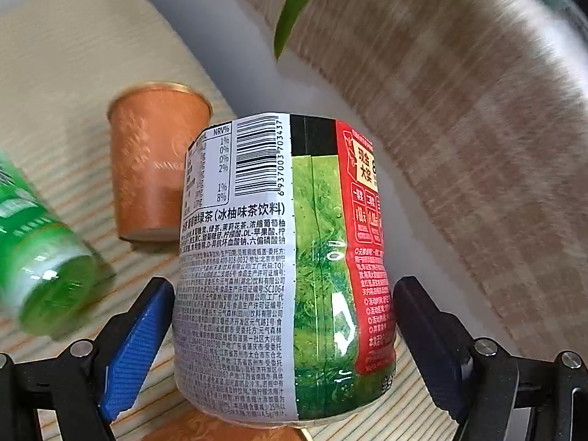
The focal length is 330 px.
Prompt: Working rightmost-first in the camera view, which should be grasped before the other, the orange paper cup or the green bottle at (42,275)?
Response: the orange paper cup

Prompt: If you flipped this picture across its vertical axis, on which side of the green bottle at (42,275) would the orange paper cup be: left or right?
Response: left

